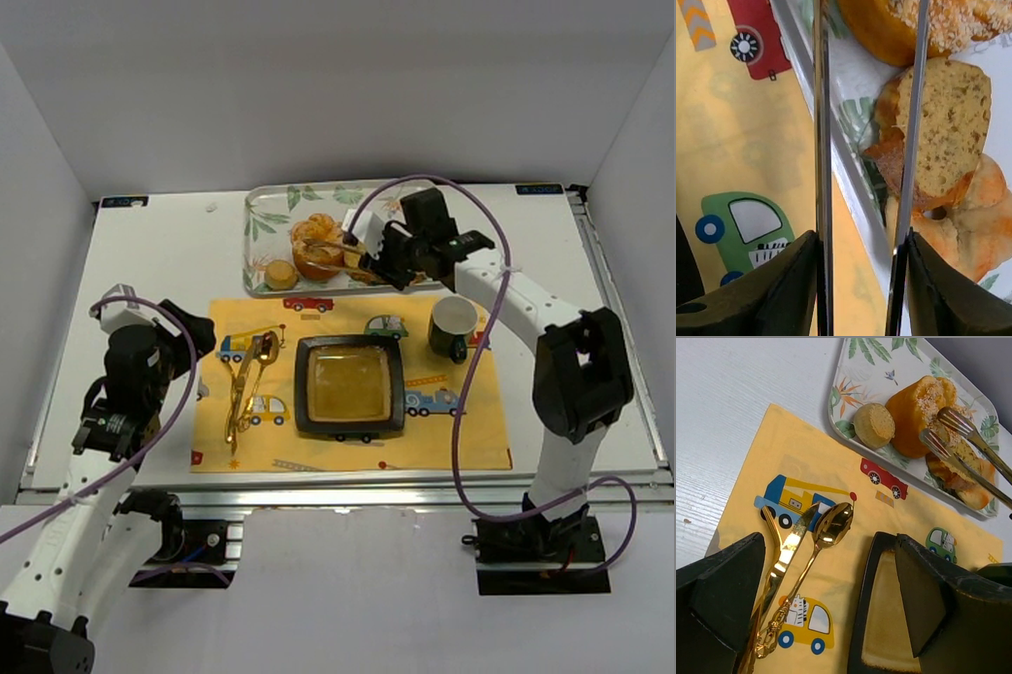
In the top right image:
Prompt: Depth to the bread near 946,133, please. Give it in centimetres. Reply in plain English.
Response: The camera is separated from the bread near 946,133 by 25.3 centimetres.

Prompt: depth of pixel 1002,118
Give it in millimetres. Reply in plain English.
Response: Pixel 1002,118 appears at a camera distance of 317 millimetres.

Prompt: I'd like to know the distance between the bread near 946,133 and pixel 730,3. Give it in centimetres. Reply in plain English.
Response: Going straight from the bread near 946,133 to pixel 730,3 covers 16.4 centimetres.

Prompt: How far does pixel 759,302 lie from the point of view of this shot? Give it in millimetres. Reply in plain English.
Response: Relative to the camera, pixel 759,302 sits at a depth of 79 millimetres.

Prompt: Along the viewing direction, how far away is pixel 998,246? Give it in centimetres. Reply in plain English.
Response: The depth of pixel 998,246 is 26.2 centimetres.

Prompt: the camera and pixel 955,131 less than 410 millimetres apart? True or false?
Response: true

